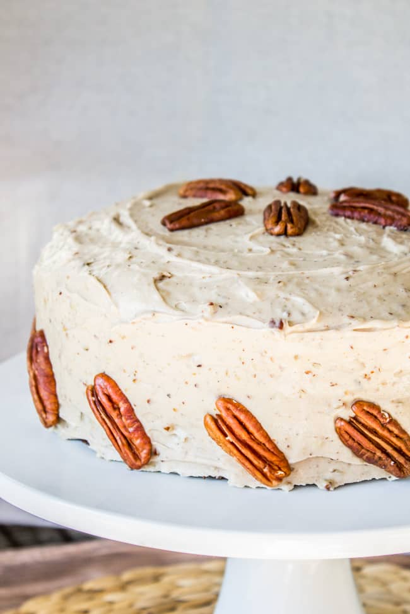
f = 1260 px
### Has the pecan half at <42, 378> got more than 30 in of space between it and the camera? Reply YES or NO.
NO

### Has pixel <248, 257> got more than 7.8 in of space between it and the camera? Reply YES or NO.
YES

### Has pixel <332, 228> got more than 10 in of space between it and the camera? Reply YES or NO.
YES

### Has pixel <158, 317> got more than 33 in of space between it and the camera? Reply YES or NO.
NO

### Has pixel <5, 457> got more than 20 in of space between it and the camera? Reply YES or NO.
NO

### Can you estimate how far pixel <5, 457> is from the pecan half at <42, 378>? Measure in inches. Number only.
1.2

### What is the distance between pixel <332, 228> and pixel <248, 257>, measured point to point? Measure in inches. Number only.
1.4

